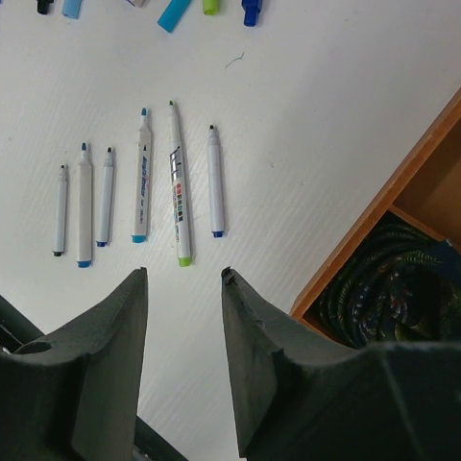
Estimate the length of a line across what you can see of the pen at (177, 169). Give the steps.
True span ~ 13.1 cm
Opposite edges: (173, 103), (184, 266)
Span in the image = sqrt((184 - 173)**2 + (266 - 103)**2) = 163 px
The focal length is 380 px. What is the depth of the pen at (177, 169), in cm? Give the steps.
Distance = focal length * true span / span in the image = 380 * 13.1 / 163 = 30.5 cm
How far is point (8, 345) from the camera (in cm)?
39.8
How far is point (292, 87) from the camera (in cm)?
26.7
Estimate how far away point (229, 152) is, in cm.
28.8
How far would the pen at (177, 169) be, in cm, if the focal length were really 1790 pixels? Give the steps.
Distance = focal length * true span / span in the image = 1790 * 13.1 / 163 = 143.9 cm
